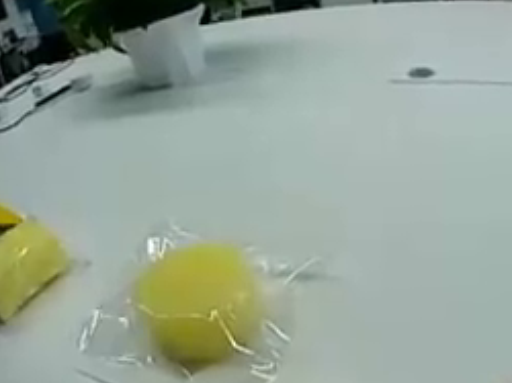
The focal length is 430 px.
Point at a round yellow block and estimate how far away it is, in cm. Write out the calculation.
Pixel: (195, 295)
Edges: (150, 328), (255, 276)
Apparent size = sqrt((255 - 150)^2 + (328 - 276)^2) = 117 px
Physical size: about 7.2 cm
Distance from the camera = focal length * physical size / apparent size = 430 * 7.2 / 117 = 26.5 cm
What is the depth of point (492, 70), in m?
0.497
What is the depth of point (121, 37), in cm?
71.4
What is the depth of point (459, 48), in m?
0.596
